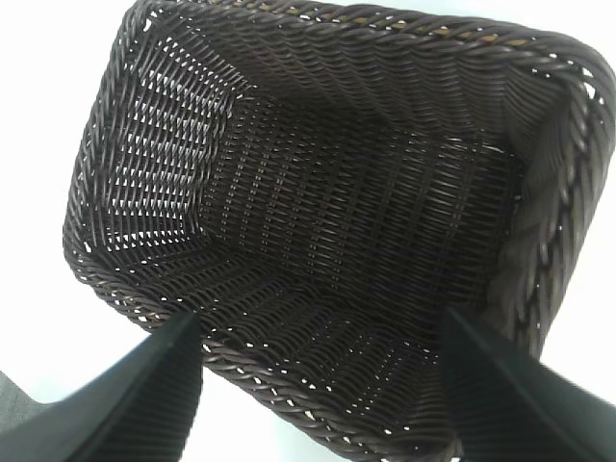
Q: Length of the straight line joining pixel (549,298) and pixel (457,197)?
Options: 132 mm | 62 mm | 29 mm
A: 132 mm
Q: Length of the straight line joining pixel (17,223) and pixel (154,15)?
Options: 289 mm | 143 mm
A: 289 mm
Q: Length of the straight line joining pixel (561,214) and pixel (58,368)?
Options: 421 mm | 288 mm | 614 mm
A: 421 mm
